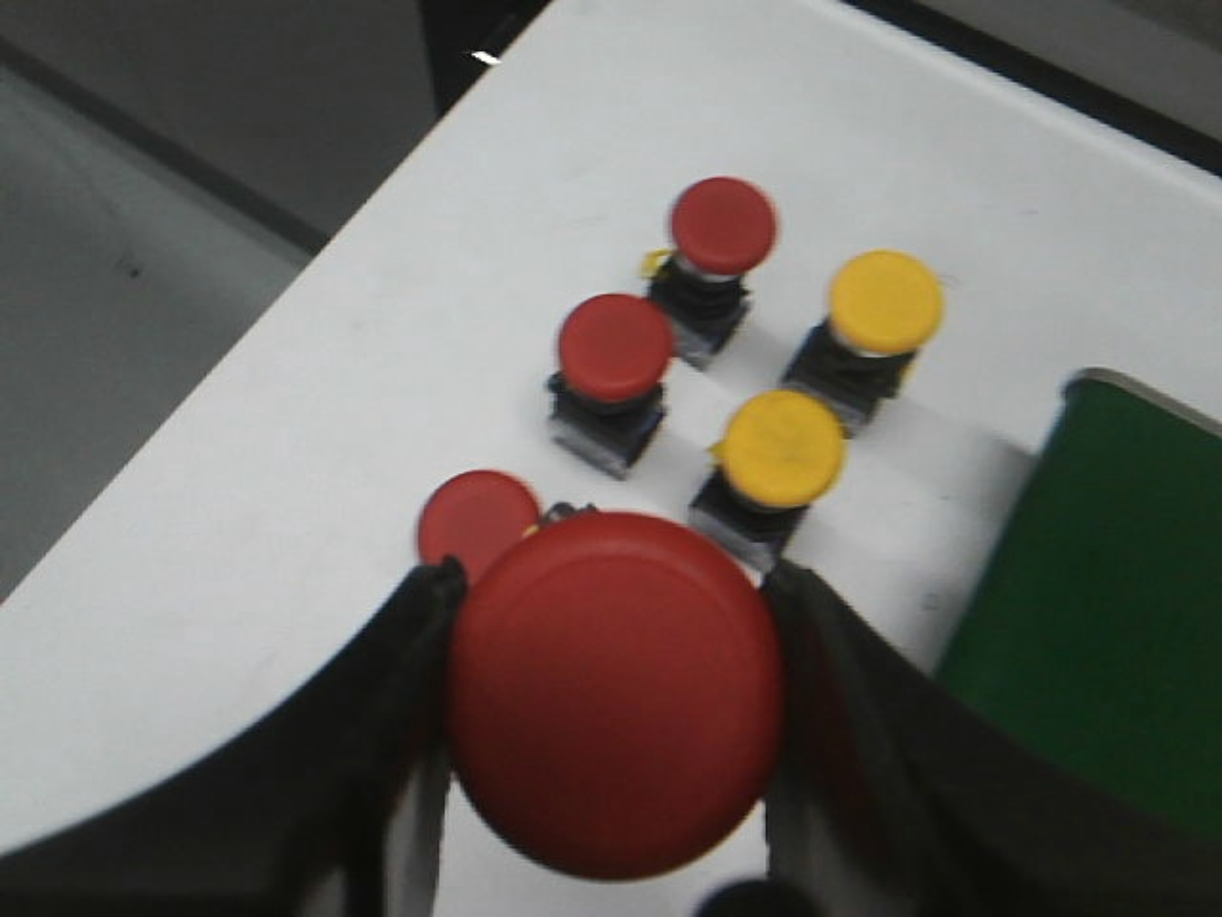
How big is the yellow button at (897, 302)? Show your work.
True size ≈ 3.6 cm
Edge pixels: (831, 302), (942, 302)
Apparent size = 942 − 831 = 111 px
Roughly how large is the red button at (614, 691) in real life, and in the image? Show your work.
True size ≈ 3.9 cm
Edge pixels: (614, 512), (614, 877)
Apparent size = 877 − 512 = 365 px
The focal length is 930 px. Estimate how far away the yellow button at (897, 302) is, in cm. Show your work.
Distance from the camera = focal length × true size ÷ apparent size = 930 × 3.6 ÷ 111 = 30.2 cm
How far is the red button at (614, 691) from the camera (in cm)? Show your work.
Distance from the camera = focal length × true size ÷ apparent size = 930 × 3.9 ÷ 365 = 9.9 cm
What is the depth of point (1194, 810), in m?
0.254
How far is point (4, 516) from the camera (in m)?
1.142
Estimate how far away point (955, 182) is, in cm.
42.2
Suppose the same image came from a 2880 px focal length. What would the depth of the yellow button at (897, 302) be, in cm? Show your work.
Distance from the camera = focal length × true size ÷ apparent size = 2880 × 3.6 ÷ 111 = 93.4 cm
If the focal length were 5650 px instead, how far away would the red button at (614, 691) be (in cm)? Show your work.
Distance from the camera = focal length × true size ÷ apparent size = 5650 × 3.9 ÷ 365 = 60.4 cm
